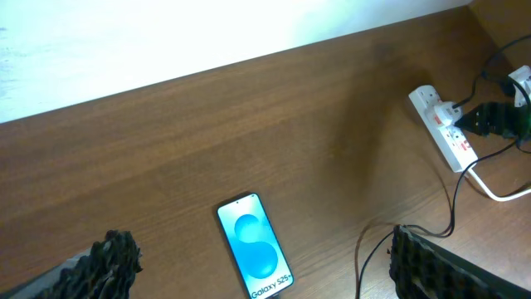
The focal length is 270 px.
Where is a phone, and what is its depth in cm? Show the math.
Location: (268, 277)
Edges: (234, 256), (276, 239)
Span in pixels = √((276 - 234)² + (256 - 239)²) = 45 px
Actual span ≈ 7.3 cm
Distance from the camera = focal length × actual span / span in pixels = 270 × 7.3 / 45 = 43.8 cm
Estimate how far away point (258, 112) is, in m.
0.524
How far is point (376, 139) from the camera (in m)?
0.572
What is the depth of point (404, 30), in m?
0.712
